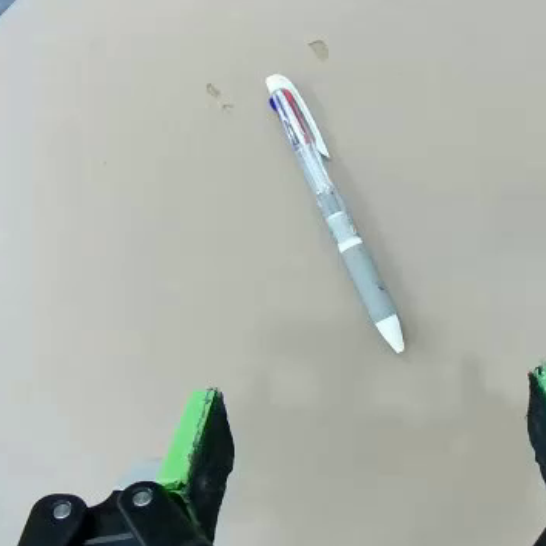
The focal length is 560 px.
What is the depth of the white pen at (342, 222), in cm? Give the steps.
Physical size ≈ 14.2 cm
Endpoints: (275, 75), (402, 351)
Size in the image = √((402 − 275)² + (351 − 75)²) = 304 px
Distance = focal length × physical size / size in the image = 560 × 14.2 / 304 = 26.2 cm
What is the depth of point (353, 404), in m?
0.24
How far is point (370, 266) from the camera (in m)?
0.24
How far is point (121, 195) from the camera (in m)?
0.28
